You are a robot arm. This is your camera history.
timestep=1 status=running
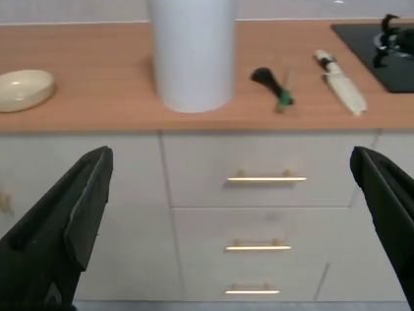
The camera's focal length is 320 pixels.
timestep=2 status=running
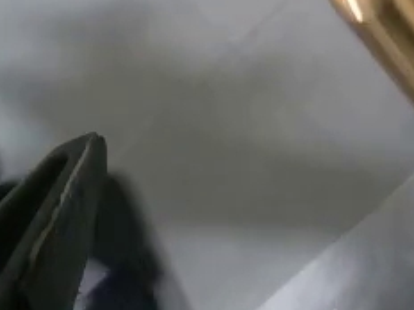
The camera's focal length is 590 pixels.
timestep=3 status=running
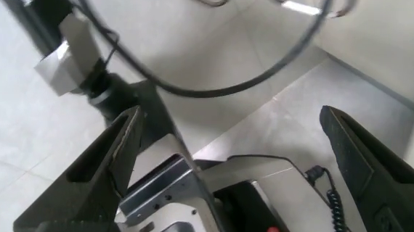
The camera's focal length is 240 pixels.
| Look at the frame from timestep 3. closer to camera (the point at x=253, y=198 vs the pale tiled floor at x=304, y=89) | the point at x=253, y=198 |
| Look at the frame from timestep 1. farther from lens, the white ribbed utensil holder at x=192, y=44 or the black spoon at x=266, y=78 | the black spoon |
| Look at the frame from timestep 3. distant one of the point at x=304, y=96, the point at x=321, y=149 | the point at x=304, y=96 |
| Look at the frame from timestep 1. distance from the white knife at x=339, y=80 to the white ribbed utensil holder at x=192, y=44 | 30.3 centimetres |
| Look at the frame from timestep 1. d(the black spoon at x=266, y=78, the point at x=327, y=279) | 59.0 centimetres |
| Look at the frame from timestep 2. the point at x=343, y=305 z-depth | 93.9 centimetres |
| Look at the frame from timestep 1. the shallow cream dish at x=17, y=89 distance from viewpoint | 63.0 centimetres |
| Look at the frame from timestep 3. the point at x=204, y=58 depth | 73.6 centimetres |
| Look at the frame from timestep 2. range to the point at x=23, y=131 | 67.3 centimetres |
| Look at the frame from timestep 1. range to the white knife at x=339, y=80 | 60.1 centimetres |
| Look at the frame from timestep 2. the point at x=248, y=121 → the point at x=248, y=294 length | 40.8 centimetres |
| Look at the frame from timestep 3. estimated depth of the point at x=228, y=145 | 100.6 centimetres |
